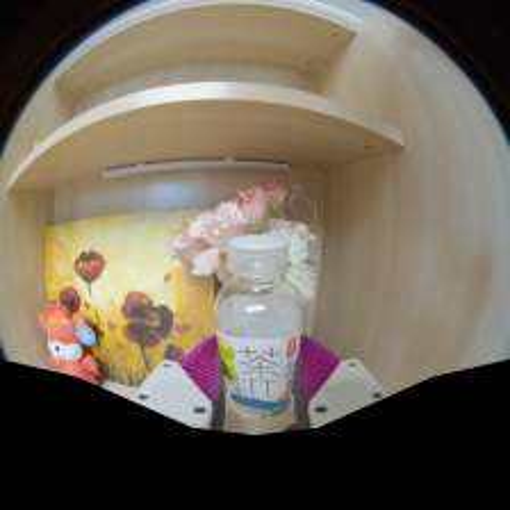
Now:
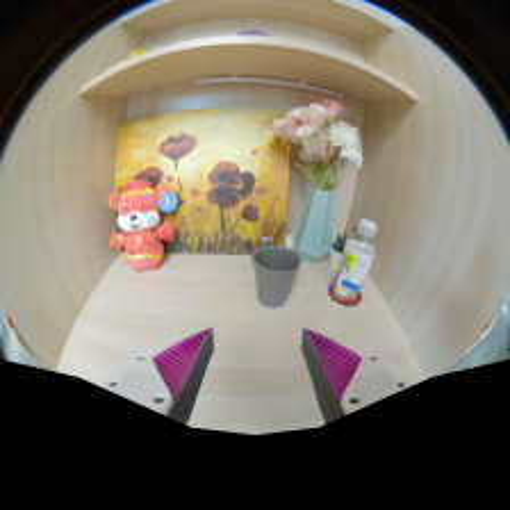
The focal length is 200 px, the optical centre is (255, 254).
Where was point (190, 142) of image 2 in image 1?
[99, 262]
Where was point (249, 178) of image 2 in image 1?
[165, 313]
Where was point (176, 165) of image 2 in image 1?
[90, 290]
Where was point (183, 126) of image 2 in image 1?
[92, 239]
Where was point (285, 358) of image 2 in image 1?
out of view
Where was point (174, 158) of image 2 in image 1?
[87, 281]
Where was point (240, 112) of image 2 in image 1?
[148, 219]
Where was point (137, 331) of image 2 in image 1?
out of view
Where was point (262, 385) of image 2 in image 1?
out of view
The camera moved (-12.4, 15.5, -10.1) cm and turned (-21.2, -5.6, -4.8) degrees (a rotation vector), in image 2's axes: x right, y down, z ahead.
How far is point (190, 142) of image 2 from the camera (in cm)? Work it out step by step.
Same point in image 1: (99, 262)
Lens distortion: too large to triangulate
Depth by eye: about 43.0 cm
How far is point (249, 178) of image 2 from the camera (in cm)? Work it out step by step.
Same point in image 1: (165, 313)
Lens distortion: too large to triangulate
Depth by eye: about 47.4 cm
